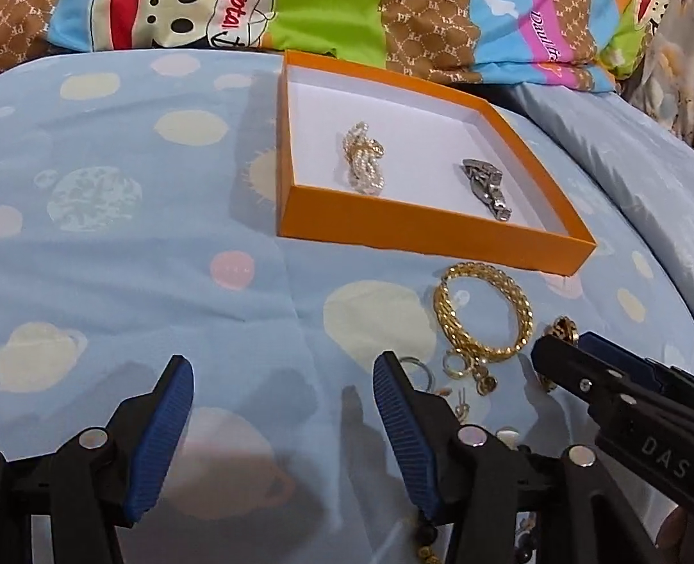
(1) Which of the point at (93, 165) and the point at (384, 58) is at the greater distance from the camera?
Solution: Probably the point at (384, 58).
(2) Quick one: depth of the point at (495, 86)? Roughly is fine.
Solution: 49 cm.
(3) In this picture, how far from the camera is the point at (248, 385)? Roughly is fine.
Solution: Around 14 cm.
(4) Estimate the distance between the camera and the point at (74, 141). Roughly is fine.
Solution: Estimated at 19 cm.
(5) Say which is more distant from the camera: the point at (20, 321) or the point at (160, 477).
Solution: The point at (20, 321).
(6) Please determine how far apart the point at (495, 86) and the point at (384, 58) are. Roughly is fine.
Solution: It comes to 18 cm.
